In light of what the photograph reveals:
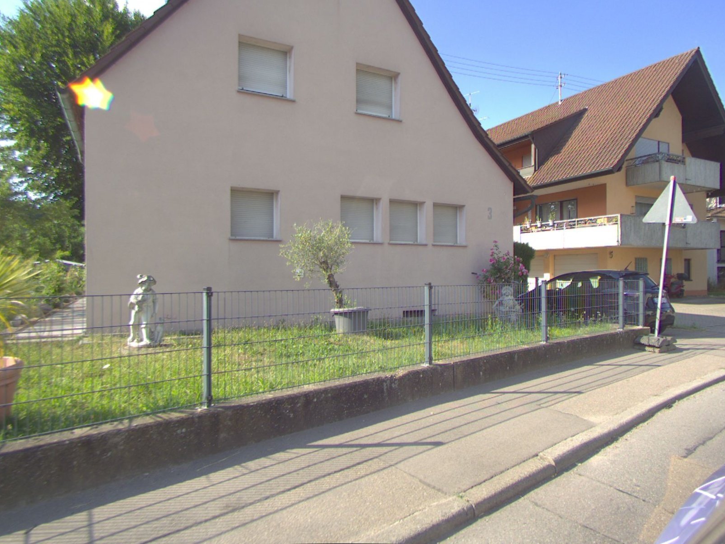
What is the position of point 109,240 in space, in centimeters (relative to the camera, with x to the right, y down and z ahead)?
(-436, -52, 761)

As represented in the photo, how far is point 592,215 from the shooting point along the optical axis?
20.9 m

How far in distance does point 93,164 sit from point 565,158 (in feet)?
63.9

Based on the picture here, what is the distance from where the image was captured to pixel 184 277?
816cm

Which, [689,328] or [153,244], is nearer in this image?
[153,244]

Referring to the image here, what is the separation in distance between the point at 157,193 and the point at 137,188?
314 mm

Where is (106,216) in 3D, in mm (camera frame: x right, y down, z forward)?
(-4407, -919, 7585)

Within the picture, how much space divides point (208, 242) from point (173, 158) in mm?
1585

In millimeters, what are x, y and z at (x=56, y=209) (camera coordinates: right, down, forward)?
(-7990, -1573, 11477)

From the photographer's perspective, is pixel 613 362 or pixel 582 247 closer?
pixel 613 362

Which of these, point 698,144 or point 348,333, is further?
point 698,144

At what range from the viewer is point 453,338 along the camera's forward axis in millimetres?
7505

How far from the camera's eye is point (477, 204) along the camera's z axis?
37.6ft

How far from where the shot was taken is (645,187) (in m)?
21.4

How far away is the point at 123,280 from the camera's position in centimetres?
767

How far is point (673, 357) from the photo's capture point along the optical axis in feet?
24.4

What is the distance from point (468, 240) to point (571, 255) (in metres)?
13.3

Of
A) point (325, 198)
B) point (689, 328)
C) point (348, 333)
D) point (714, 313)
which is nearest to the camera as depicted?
point (348, 333)

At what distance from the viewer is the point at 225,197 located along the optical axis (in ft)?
27.9

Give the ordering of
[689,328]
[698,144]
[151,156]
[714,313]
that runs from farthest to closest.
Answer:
[698,144]
[714,313]
[689,328]
[151,156]

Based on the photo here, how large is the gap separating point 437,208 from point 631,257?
561 inches

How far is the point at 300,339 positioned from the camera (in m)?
7.35

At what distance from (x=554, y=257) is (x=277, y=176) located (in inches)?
710
